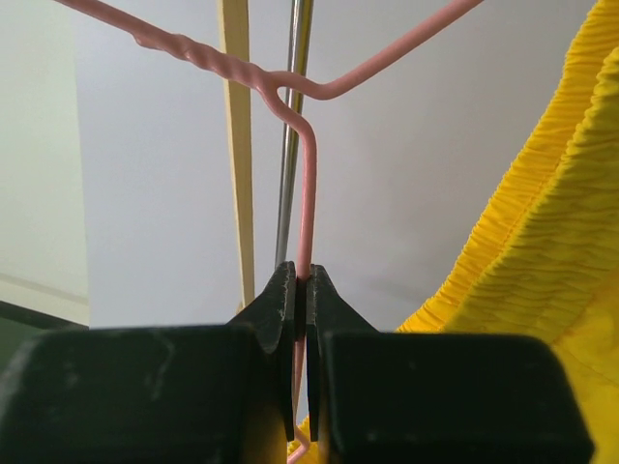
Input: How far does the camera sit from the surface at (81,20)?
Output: Approximately 50.1 cm.
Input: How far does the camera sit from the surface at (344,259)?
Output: Approximately 58.4 cm.
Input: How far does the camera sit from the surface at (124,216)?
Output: Approximately 61.8 cm.
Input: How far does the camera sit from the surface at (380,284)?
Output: Approximately 59.2 cm.
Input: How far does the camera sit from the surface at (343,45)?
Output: Approximately 46.1 cm.
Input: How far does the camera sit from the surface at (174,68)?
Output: Approximately 50.7 cm.
